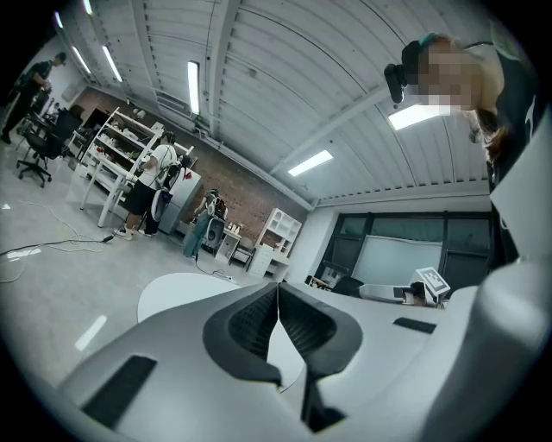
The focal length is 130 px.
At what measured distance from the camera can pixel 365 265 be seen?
2.490 m

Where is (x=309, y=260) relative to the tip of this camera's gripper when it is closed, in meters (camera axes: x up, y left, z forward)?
(-1.058, -0.901, 3.397)

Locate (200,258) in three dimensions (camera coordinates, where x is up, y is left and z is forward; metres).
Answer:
(-0.775, 1.553, 2.388)

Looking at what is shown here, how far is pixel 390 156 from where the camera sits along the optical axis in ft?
5.276

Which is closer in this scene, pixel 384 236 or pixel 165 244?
pixel 165 244

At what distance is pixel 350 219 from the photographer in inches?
135.78

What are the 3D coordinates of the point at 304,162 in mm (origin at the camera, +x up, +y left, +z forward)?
(1122, -528, 2374)

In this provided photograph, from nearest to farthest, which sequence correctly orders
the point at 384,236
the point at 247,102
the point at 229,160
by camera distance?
1. the point at 247,102
2. the point at 384,236
3. the point at 229,160

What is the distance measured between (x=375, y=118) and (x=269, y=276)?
4232 mm

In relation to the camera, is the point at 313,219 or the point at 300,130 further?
the point at 313,219

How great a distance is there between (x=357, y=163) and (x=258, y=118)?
2.113 meters

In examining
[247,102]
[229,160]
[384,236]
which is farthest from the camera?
[229,160]

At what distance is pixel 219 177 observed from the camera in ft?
10.932

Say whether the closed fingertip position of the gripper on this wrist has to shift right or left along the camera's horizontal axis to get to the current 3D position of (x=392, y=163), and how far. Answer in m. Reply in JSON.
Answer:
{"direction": "right", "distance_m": 1.972}

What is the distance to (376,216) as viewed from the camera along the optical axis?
2.817 meters

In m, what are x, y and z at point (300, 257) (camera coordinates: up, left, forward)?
(-1.115, -0.716, 3.800)

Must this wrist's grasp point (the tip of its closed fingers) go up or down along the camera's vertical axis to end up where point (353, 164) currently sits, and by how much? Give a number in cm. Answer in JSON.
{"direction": "up", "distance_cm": 115.1}

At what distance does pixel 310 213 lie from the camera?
4.396 meters

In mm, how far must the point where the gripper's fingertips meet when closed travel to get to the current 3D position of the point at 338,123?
2129

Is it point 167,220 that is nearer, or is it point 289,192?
point 167,220

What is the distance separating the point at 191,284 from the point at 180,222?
3.307 metres

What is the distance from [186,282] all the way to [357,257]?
3.169 meters

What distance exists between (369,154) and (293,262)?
338.4 centimetres

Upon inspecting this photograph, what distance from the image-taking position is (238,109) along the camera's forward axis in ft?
6.823

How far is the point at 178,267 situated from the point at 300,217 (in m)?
3.766

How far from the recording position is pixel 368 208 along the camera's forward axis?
9.360 ft

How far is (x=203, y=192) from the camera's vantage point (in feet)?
10.450
